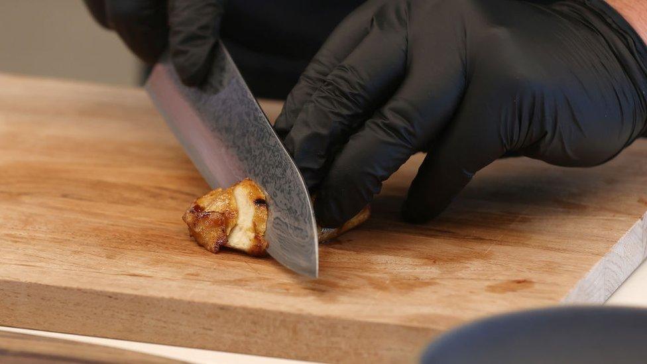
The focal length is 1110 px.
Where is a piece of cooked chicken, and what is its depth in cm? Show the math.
Pixel: (243, 219)
Edge pixels: (182, 217), (364, 221)
Apparent size = sqrt((364 - 182)^2 + (221 - 217)^2) = 182 px
True size ≈ 9.2 cm
Distance from the camera = focal length * true size / apparent size = 1110 * 9.2 / 182 = 56.1 cm
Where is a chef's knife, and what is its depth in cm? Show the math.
Pixel: (238, 152)
Edge pixels: (167, 54), (316, 275)
Apparent size = sqrt((316 - 167)^2 + (275 - 54)^2) = 267 px
True size ≈ 14.7 cm
Distance from the camera = focal length * true size / apparent size = 1110 * 14.7 / 267 = 61.1 cm
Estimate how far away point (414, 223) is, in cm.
60.4
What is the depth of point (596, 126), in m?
0.584
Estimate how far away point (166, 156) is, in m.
0.720
